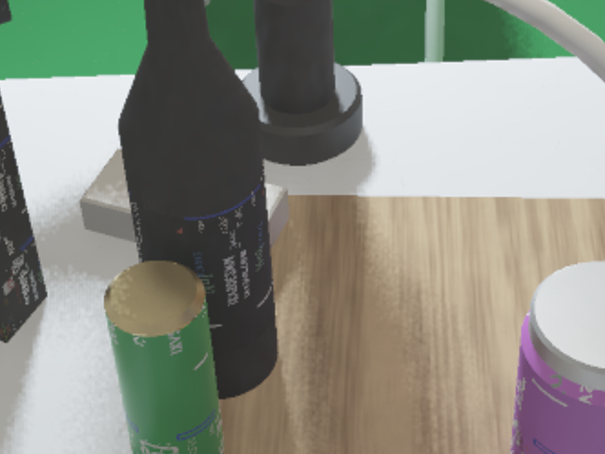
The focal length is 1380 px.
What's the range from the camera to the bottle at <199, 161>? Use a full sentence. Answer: The bottle at <199, 161> has a depth from the camera of 70.1cm.
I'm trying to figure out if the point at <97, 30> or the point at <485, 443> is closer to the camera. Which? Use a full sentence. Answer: From the camera's viewpoint, the closer of the point at <97, 30> and the point at <485, 443> is the point at <485, 443>.
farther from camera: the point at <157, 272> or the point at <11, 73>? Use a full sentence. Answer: Of the pair the point at <157, 272> and the point at <11, 73>, the one farther out is the point at <11, 73>.
